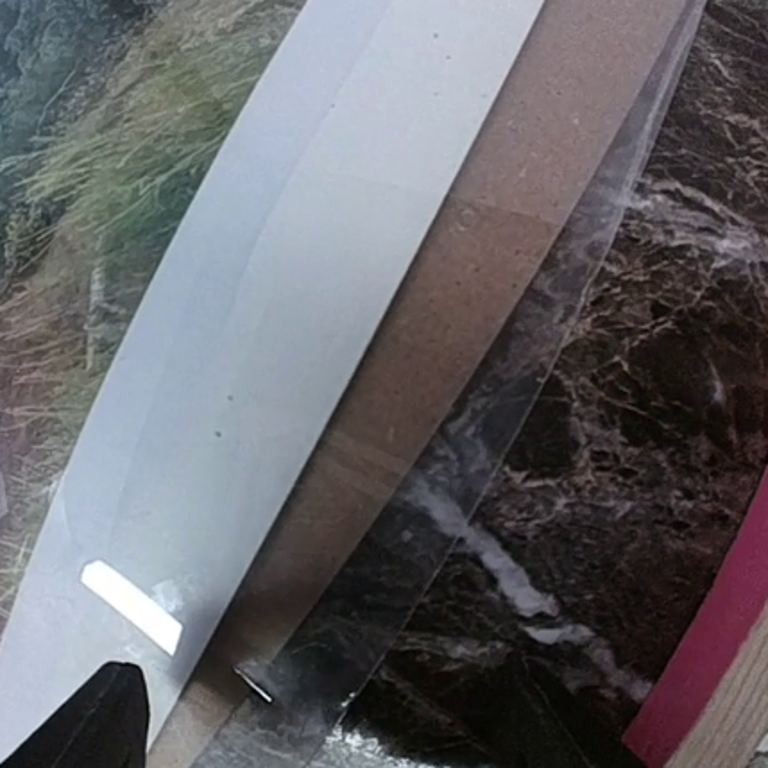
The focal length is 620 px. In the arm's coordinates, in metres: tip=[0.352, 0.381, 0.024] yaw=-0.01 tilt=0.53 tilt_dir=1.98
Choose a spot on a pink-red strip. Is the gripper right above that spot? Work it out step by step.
Pink-red strip: pixel (734, 605)
Spot straight below the gripper: (332, 674)
Error right in the picture ≈ 0.071 m
Error up in the picture ≈ 0.014 m
Picture right, in the arm's axes = (cos(yaw), sin(yaw)) = (cos(-0.01), sin(-0.01)) = (1.000, -0.010)
Picture up, in the arm's axes = (-sin(yaw), cos(yaw)) = (0.010, 1.000)
Move = error right · picture right + error up · picture up = 0.071 · (1.000, -0.010) + 0.014 · (0.010, 1.000) = (0.071, 0.013) m
Goal = tip + move = (0.352, 0.381) + (0.071, 0.013) = (0.423, 0.394) m
Distance to move = √(0.071² + 0.013²) = 0.072 m
Lined up (within 0.02 m)? 0.072 ≥ 0.02, so no
